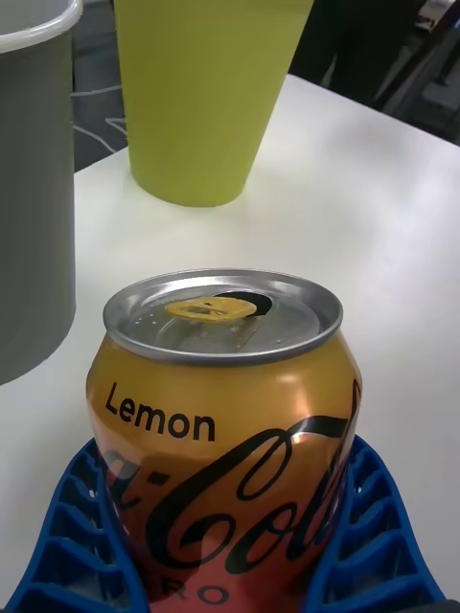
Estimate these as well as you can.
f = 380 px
**I need the actual distance from pixel x=143, y=177 to pixel x=298, y=92, not the on-screen one.**
~53 cm

**How far do you reckon pixel x=72, y=177 is from pixel x=80, y=221?**
~20 cm

**Which one is farther, camera-wise: pixel x=143, y=177 or pixel x=298, y=92?**
pixel x=298, y=92

**From this vantage point, how far off is pixel x=326, y=127?**
~73 cm

**Guess how far pixel x=184, y=162 is from the lens.**
~43 cm

**Estimate depth: pixel x=72, y=177.**
~24 cm

**What's the depth to pixel x=154, y=174?**
~46 cm

